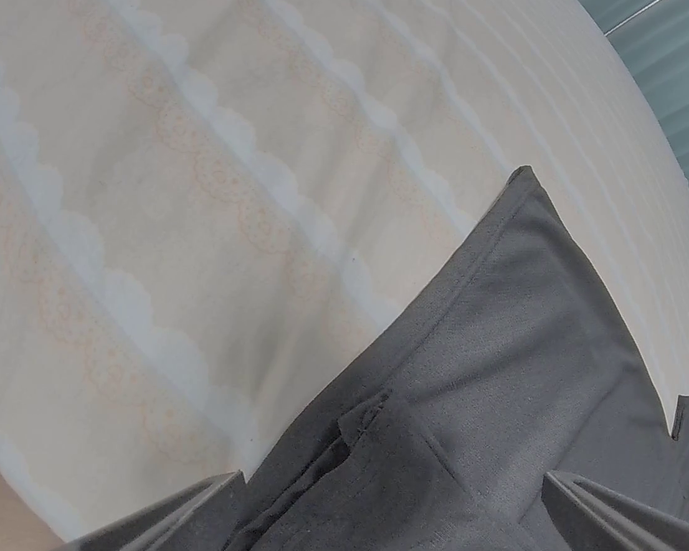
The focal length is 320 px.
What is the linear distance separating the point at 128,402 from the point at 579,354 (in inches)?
10.37

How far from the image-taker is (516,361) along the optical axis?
165mm

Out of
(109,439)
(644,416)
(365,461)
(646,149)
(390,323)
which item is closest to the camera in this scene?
(109,439)

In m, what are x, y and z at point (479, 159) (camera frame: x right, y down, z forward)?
(0.088, -0.080, 0.201)

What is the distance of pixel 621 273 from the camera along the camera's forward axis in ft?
0.848

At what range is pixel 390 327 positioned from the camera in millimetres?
143

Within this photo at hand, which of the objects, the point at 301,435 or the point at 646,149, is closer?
the point at 301,435

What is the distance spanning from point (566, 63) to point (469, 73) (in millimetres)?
298

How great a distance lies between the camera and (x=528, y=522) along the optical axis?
13.9cm

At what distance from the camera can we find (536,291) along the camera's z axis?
0.610 ft

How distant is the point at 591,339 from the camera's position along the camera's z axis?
0.659 feet

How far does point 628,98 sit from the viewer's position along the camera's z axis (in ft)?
1.773

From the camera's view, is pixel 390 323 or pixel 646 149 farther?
pixel 646 149

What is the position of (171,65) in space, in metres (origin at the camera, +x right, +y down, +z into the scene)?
(-0.083, -0.101, 0.134)

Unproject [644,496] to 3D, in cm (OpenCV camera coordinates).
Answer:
(30.5, 22.0, 19.3)

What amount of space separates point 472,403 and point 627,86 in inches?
38.19

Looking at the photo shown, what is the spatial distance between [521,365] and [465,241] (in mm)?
80

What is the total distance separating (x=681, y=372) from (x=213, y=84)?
61.9 cm

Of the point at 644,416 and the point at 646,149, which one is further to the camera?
the point at 646,149

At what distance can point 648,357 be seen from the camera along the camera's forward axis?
0.252 m

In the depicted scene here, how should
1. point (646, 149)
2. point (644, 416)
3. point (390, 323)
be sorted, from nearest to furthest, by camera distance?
point (390, 323)
point (644, 416)
point (646, 149)

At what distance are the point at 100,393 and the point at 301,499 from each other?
0.082 metres

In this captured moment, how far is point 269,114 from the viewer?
0.149 m
